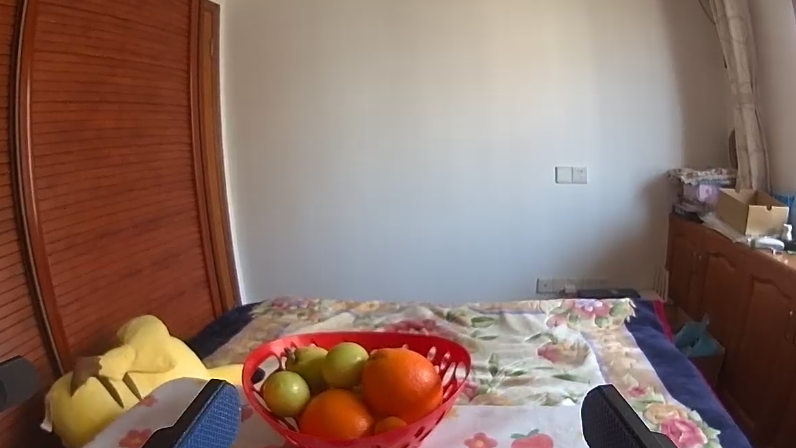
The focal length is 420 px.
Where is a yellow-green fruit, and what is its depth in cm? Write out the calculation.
Location: (287, 395)
Opposite edges: (268, 376), (302, 410)
Apparent span = sqrt((302 - 268)**2 + (410 - 376)**2) = 48 px
True span ~ 4.9 cm
Depth = focal length * true span / apparent span = 420 * 4.9 / 48 = 42.9 cm
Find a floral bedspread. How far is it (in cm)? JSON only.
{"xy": [533, 352], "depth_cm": 120.1}
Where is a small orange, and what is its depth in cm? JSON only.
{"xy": [333, 413], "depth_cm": 39.1}
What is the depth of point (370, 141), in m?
2.180
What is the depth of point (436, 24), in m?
1.950
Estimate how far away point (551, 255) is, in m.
2.191
